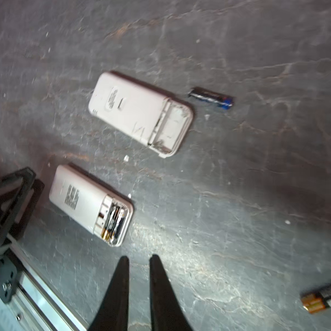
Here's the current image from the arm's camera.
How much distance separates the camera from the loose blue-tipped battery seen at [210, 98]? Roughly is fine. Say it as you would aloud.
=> nineteen centimetres
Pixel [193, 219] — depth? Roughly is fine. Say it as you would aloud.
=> twenty centimetres
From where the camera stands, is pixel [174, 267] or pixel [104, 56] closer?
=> pixel [174, 267]
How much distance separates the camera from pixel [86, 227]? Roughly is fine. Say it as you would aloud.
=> twenty-three centimetres
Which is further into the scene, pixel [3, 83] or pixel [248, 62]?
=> pixel [3, 83]
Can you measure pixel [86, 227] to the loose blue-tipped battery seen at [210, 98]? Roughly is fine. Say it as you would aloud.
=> twenty centimetres
